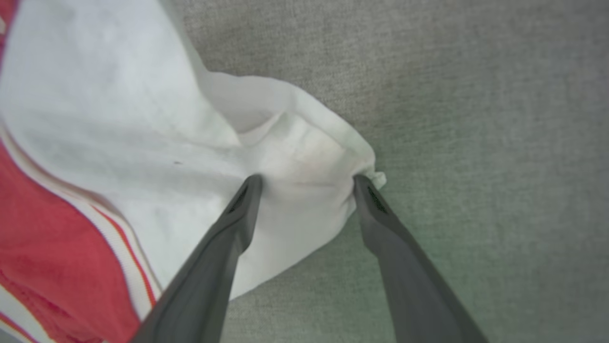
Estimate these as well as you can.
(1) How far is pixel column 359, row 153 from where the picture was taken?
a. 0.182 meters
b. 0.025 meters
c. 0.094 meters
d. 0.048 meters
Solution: c.
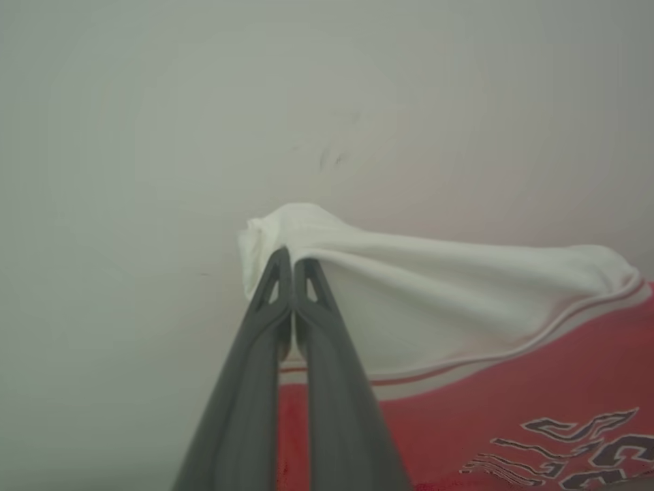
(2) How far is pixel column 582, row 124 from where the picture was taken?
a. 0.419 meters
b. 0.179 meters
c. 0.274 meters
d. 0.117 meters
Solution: c.
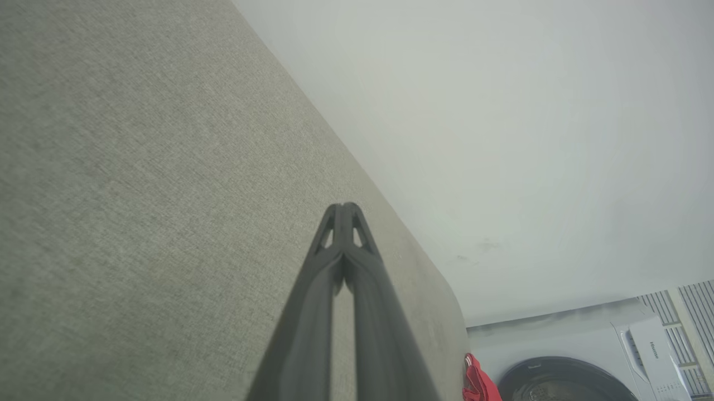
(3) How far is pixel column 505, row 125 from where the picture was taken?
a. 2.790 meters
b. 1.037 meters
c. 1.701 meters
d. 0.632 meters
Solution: d.
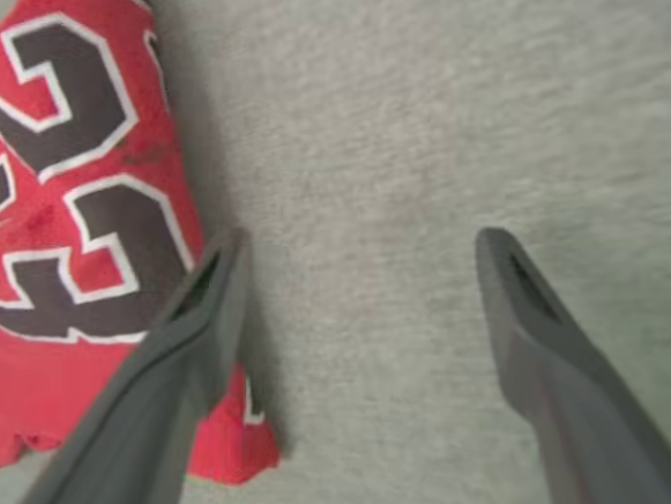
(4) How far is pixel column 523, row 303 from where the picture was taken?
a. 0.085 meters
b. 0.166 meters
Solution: a.
